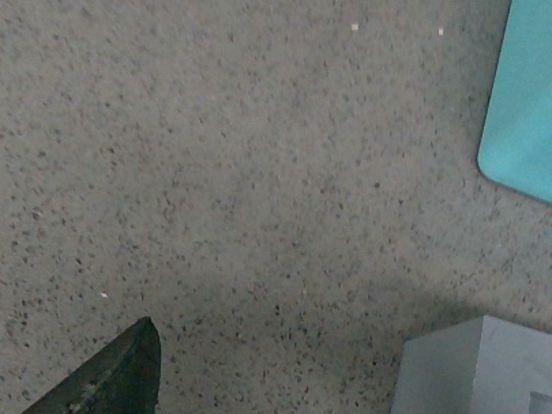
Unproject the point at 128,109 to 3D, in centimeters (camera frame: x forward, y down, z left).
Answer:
(26.9, -4.6, 6.9)

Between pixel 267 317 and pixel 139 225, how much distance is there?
71mm

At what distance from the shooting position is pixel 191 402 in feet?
0.739

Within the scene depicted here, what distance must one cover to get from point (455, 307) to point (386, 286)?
0.118 feet

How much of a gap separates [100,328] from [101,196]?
0.059 meters

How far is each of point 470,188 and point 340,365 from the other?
0.381ft

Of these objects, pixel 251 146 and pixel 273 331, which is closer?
pixel 273 331

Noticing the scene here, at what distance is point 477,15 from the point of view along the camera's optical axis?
0.321m

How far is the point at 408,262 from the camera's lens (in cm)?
25.9

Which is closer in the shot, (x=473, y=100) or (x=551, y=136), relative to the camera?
(x=551, y=136)

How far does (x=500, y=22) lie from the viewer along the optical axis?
1.053 ft

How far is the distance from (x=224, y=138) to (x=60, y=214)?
0.267 ft

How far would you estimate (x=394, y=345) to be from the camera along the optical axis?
0.244m

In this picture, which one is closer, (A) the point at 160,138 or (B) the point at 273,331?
(B) the point at 273,331

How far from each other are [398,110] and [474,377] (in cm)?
16.4

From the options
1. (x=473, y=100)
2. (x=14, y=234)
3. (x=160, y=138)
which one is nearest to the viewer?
(x=14, y=234)

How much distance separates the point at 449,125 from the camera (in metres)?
0.290

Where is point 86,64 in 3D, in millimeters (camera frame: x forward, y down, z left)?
(275, -68, 91)

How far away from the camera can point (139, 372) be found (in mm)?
92

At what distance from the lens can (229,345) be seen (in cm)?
23.5

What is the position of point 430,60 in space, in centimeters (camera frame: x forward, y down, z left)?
(30.4, -8.3, -8.7)

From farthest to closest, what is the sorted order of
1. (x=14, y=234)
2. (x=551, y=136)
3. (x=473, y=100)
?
1. (x=473, y=100)
2. (x=14, y=234)
3. (x=551, y=136)

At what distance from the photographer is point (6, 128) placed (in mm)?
259
